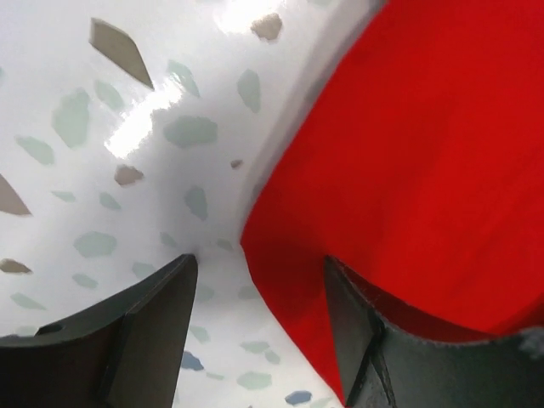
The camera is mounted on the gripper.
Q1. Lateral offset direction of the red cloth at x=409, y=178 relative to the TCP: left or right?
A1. Right.

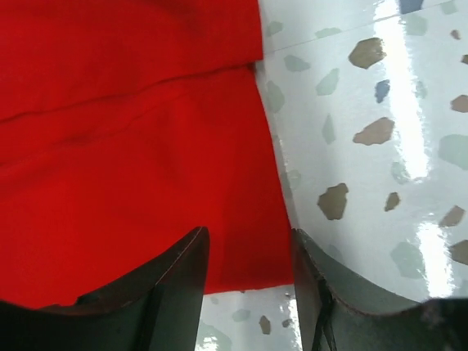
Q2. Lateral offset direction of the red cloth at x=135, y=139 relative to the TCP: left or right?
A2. Left.

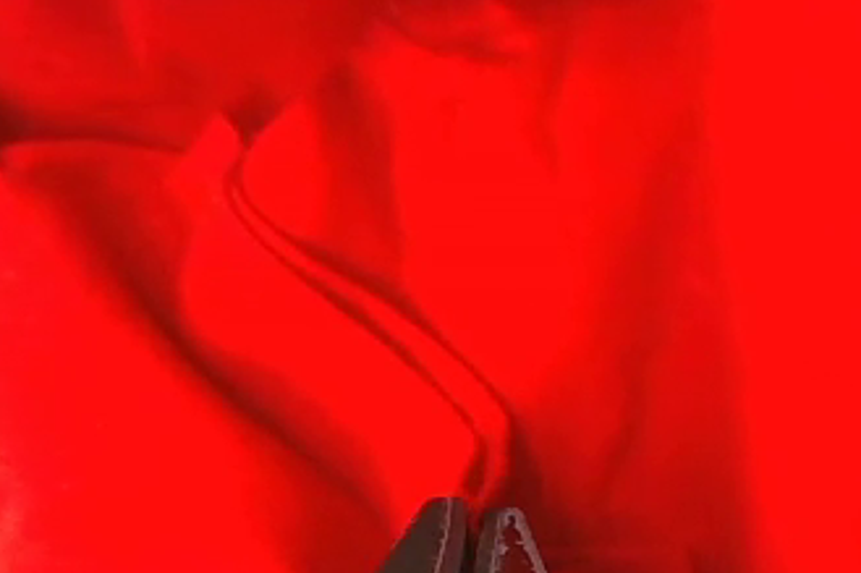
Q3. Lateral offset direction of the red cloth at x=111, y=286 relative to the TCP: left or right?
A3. Left.

